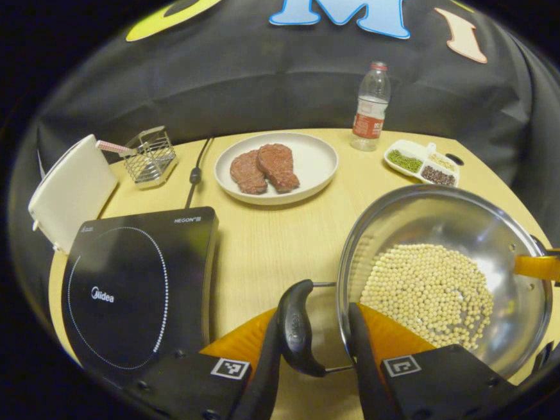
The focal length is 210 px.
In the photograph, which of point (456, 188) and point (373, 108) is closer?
point (456, 188)

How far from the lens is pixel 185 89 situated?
0.40m

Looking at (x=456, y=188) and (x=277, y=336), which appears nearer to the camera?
(x=277, y=336)

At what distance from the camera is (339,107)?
0.47m

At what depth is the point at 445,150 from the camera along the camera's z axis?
1.326ft

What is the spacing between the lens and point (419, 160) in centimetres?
34.2

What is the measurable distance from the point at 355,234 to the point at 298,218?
138 millimetres

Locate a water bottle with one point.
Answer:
(371,106)

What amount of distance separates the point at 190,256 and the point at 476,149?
2.923 feet

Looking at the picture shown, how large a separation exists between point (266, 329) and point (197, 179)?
0.982 feet

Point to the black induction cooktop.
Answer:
(127,292)

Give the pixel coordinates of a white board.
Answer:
(72, 190)

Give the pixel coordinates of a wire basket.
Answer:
(149, 158)

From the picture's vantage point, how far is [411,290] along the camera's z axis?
178mm

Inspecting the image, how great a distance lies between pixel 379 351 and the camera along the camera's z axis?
0.225ft

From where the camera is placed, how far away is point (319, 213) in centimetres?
29.4

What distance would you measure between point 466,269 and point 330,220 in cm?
21.2

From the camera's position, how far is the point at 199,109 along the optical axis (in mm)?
452

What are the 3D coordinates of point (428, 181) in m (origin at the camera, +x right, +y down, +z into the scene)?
(0.263, -0.063, 0.294)

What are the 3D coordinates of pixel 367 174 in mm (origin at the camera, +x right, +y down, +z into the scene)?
(160, -76, 350)

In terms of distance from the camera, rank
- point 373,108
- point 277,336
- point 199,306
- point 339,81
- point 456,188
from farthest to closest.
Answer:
1. point 339,81
2. point 373,108
3. point 456,188
4. point 199,306
5. point 277,336

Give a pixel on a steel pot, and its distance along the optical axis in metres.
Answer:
(448,221), 0.196 metres
